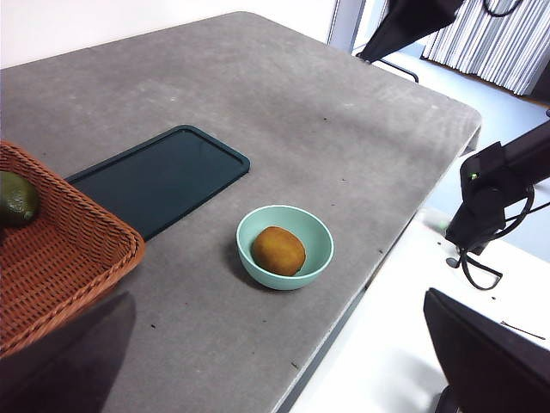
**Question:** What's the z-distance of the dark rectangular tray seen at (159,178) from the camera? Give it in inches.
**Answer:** About 23.4 in.

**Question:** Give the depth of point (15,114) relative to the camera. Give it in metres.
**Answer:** About 0.653 m.

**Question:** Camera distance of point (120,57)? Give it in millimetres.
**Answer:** About 862 mm.

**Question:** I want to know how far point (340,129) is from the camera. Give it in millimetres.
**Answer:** About 794 mm.

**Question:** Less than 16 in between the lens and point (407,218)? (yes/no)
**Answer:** No.

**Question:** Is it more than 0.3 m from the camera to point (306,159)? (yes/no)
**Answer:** Yes.

